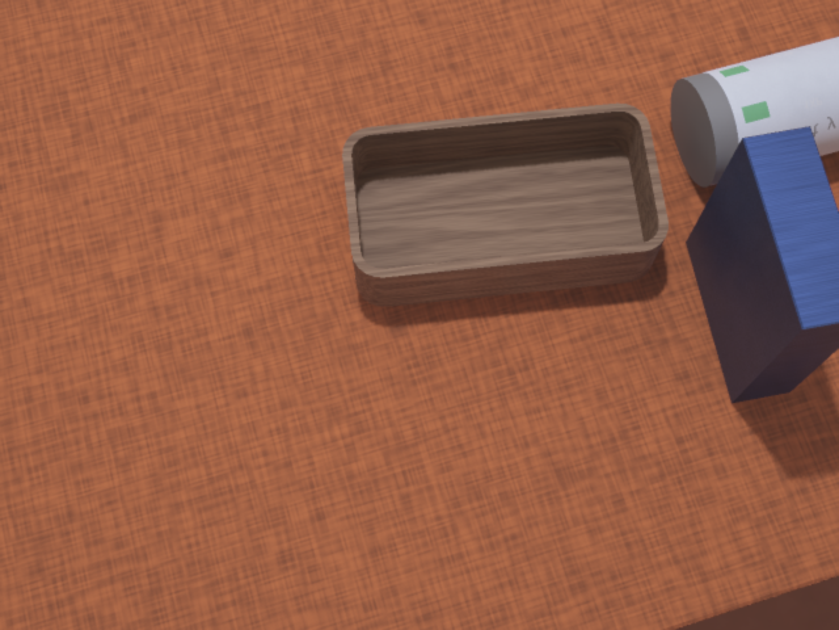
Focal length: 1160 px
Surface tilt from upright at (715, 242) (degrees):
0 degrees
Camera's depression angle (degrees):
71 degrees
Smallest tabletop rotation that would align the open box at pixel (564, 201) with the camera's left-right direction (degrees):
6 degrees
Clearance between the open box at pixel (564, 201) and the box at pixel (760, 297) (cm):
2.2cm
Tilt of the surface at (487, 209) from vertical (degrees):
90 degrees
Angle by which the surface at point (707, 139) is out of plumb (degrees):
1 degree
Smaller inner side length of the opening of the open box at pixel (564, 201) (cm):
8.9cm
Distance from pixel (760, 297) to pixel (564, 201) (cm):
16.6cm
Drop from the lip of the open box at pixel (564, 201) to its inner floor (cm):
4.6cm
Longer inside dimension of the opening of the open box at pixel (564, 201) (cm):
18.0cm
